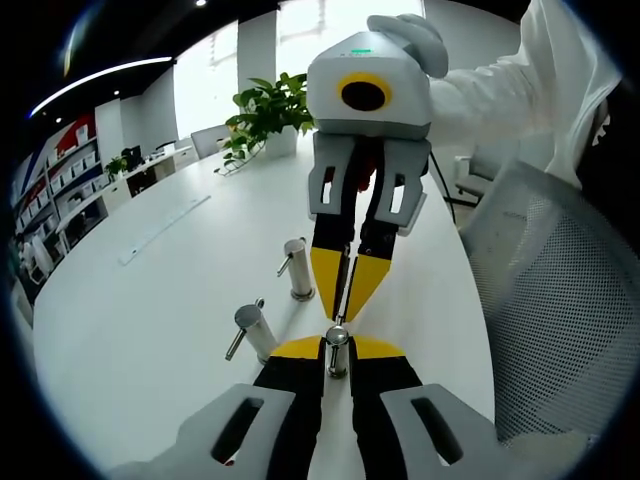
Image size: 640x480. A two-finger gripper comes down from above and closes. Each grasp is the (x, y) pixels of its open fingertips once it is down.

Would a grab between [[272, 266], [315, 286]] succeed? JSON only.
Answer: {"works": true}

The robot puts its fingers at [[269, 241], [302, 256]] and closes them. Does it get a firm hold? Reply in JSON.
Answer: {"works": false, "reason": "finger_hits_object"}

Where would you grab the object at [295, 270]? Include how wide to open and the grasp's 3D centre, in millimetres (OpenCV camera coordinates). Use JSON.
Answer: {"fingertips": [[278, 256], [320, 287]], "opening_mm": 64, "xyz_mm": [-37, 26, 204]}

